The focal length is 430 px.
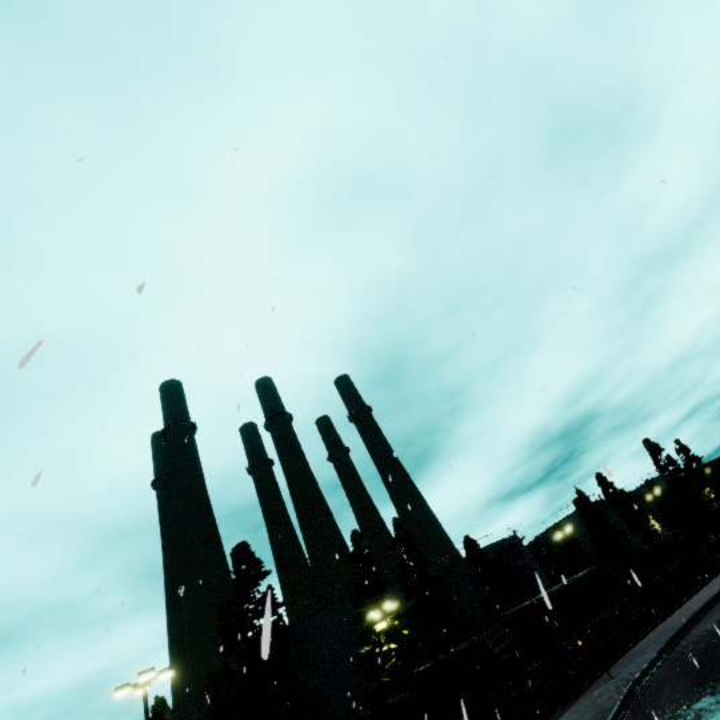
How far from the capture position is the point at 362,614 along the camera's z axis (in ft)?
110

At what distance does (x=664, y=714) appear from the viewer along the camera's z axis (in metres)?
13.0

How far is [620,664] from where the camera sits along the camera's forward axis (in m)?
24.8

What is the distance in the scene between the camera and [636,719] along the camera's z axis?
566 inches

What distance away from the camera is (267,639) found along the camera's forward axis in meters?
1.49

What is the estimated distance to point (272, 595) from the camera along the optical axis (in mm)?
35366

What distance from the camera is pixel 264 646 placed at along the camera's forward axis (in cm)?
147

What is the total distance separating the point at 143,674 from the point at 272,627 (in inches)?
581

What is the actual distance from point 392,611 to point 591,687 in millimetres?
14425

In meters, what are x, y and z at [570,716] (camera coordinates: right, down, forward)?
(9.81, 16.50, 20.30)

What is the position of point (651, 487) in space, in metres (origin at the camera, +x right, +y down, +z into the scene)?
(46.50, 20.11, 67.28)

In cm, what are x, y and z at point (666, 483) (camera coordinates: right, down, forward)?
(5531, 2206, 7607)

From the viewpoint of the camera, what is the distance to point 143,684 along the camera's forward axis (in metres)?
21.2

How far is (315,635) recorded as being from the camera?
124ft
